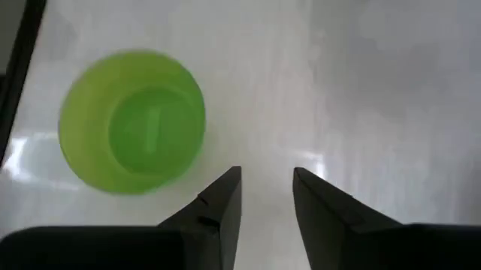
At which pixel can you see the green bowl, and how far away, in cm? column 134, row 131, 24.6 centimetres
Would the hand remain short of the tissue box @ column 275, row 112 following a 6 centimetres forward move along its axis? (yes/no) No tissue box in view, so I can't say.
